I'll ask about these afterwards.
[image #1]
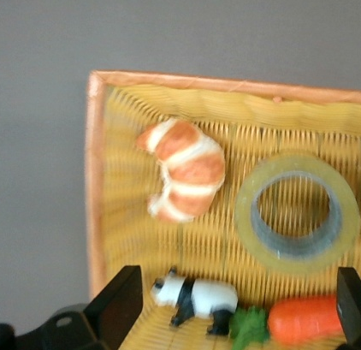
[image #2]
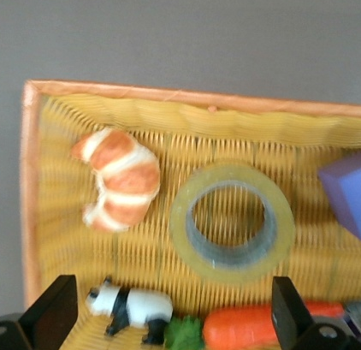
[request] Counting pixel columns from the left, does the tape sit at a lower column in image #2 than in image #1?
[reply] Yes.
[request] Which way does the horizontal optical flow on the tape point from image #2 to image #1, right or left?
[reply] Right.
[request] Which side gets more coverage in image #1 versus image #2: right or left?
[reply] Left.
